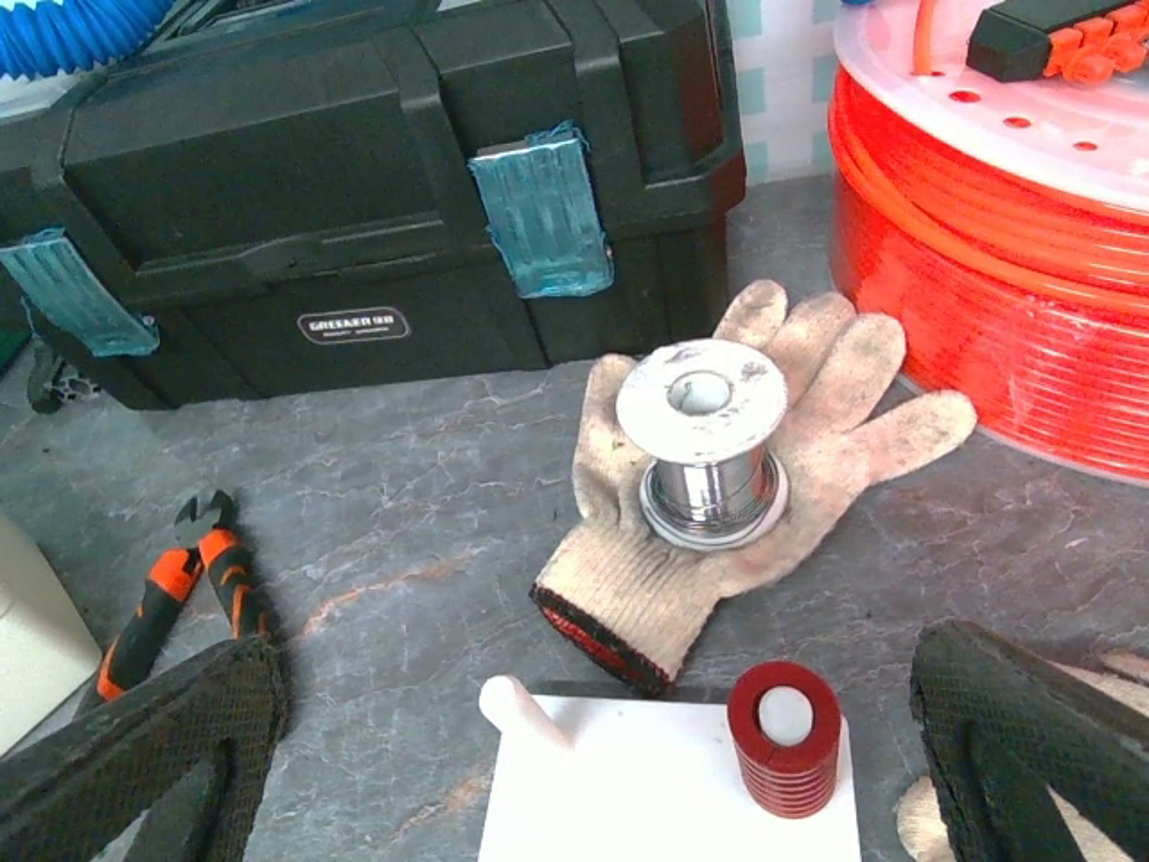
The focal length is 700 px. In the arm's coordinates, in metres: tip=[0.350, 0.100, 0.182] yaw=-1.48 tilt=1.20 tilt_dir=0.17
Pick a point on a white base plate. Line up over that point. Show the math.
White base plate: at (629, 791)
Going straight down, the gripper lands: below the picture
Offset right in the picture ≈ -0.018 m
Offset up in the picture ≈ 0.024 m
Picture right, in the arm's axes = (cos(yaw), sin(yaw)) = (cos(-1.48), sin(-1.48)) = (0.091, -0.996)
Picture up, in the arm's axes = (-sin(yaw), cos(yaw)) = (0.996, 0.091)
Move = offset right × picture right + offset up × picture up = -0.018 × (0.091, -0.996) + 0.024 × (0.996, 0.091) = (0.022, 0.020) m
New position = tip + move = (0.350, 0.100) + (0.022, 0.020) = (0.372, 0.120) m
Length of the move = √(0.022² + 0.020²) = 0.030 m
Lined up to begin with (within 0.02 m)? 0.030 ≥ 0.02, so no
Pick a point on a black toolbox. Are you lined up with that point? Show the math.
Black toolbox: at (359, 180)
Going straight down, the gripper lands: below the picture
Offset right in the picture ≈ -0.102 m
Offset up in the picture ≈ 0.232 m
Picture right, in the arm's axes = (cos(yaw), sin(yaw)) = (cos(-1.48), sin(-1.48)) = (0.091, -0.996)
Picture up, in the arm's axes = (-sin(yaw), cos(yaw)) = (0.996, 0.091)
Move = offset right × picture right + offset up × picture up = -0.102 × (0.091, -0.996) + 0.232 × (0.996, 0.091) = (0.222, 0.123) m
New position = tip + move = (0.350, 0.100) + (0.222, 0.123) = (0.572, 0.223) m
Length of the move = √(0.222² + 0.123²) = 0.254 m
Lined up (within 0.02 m)? 0.254 ≥ 0.02, so no
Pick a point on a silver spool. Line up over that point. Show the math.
Silver spool: at (699, 440)
Going straight down, the gripper lands: below the picture
Offset right in the picture ≈ 0.020 m
Offset up in the picture ≈ 0.125 m
Picture right, in the arm's axes = (cos(yaw), sin(yaw)) = (cos(-1.48), sin(-1.48)) = (0.091, -0.996)
Picture up, in the arm's axes = (-sin(yaw), cos(yaw)) = (0.996, 0.091)
Move = offset right × picture right + offset up × picture up = 0.020 × (0.091, -0.996) + 0.125 × (0.996, 0.091) = (0.126, -0.009) m
New position = tip + move = (0.350, 0.100) + (0.126, -0.009) = (0.476, 0.091) m
Length of the move = √(0.126² + (-0.009)²) = 0.126 m
Lined up to begin with (within 0.02 m)? 0.126 ≥ 0.02, so no
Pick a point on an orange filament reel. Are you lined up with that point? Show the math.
Orange filament reel: at (1008, 234)
Going straight down, the gripper lands: below the picture
Offset right in the picture ≈ 0.134 m
Offset up in the picture ≈ 0.169 m
Picture right, in the arm's axes = (cos(yaw), sin(yaw)) = (cos(-1.48), sin(-1.48)) = (0.091, -0.996)
Picture up, in the arm's axes = (-sin(yaw), cos(yaw)) = (0.996, 0.091)
Move = offset right × picture right + offset up × picture up = 0.134 × (0.091, -0.996) + 0.169 × (0.996, 0.091) = (0.181, -0.118) m
New position = tip + move = (0.350, 0.100) + (0.181, -0.118) = (0.531, -0.018) m
Length of the move = √(0.181² + (-0.118)²) = 0.216 m
Lined up (within 0.02 m)? 0.216 ≥ 0.02, so no
